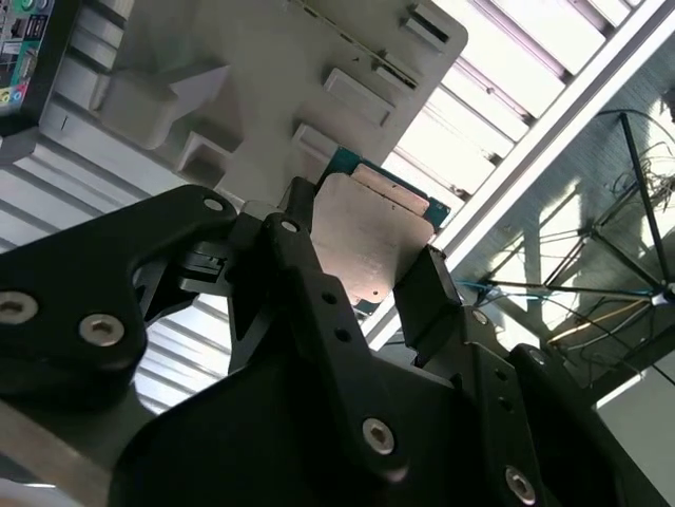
How far away from the viewer does the point at x=598, y=34 sit?
I'd say 310 mm.
Work out how far the cpu at x=379, y=226 is from the camera's viewpoint.
About 145 mm.
Tell me the distance from the camera to the point at x=377, y=198.
140 mm from the camera.
For this image, is the point at x=653, y=124 less than 3000 mm away from the camera?
yep
What's the z-distance of the point at x=622, y=276 from the camera?
Its depth is about 1361 mm.
